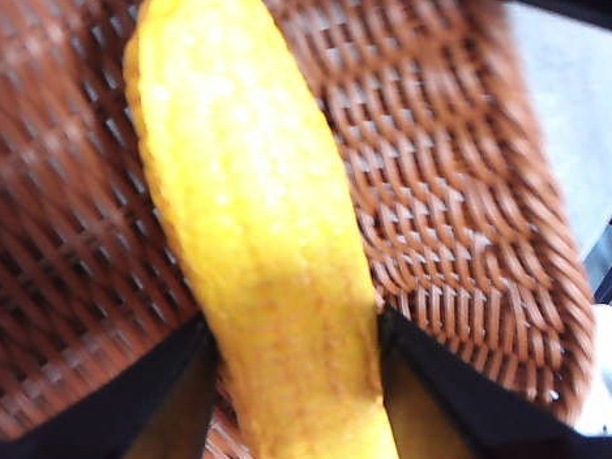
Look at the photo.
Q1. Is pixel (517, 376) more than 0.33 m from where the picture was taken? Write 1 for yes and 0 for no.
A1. 0

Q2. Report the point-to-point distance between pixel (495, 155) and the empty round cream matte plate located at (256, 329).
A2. I don't see any empty round cream matte plate in this image.

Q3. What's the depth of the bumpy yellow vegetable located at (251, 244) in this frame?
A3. 0.113 m

